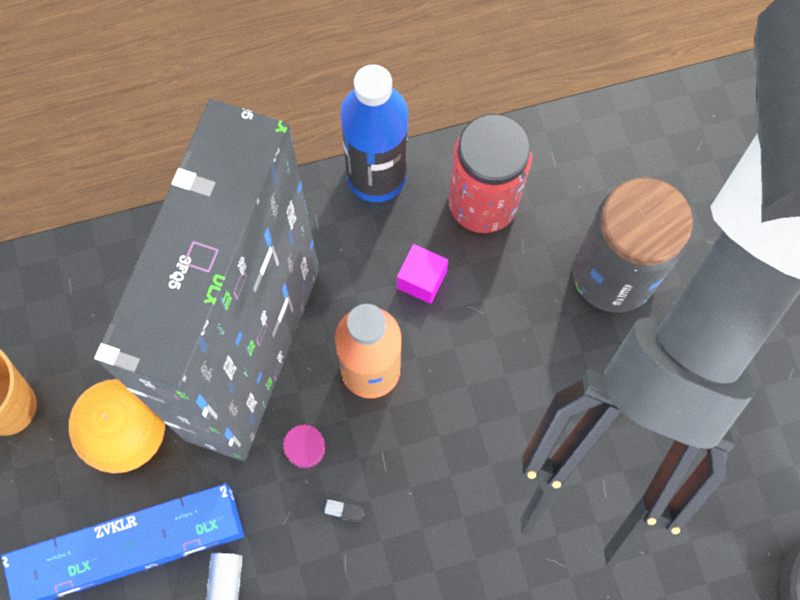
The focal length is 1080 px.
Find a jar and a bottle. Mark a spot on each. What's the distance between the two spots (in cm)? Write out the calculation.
Jar: pixel (632, 244), depth ≈ 87.2 cm
Bottle: pixel (375, 136), depth ≈ 90.7 cm
Gap across the image ≈ 22.8 cm
Depth gap = 90.7 - 87.2 = 3.5 cm
Total distance = sqrt(gap across the image^2 + depth gap^2) = sqrt(22.8^2 + 3.5^2) = 23.1 cm
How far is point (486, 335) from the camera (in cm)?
99.9
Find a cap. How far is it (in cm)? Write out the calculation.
Pixel: (304, 446)
Edge pixels: (299, 426), (309, 466)
Span in pixels = sqrt((309 - 299)^2 + (466 - 426)^2) = 41 px
Physical span ≈ 3.6 cm
Depth = focal length * physical span / span in pixels = 1080 * 3.6 / 41 = 94.8 cm
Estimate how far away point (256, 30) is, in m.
1.84
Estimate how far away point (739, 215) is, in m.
0.49
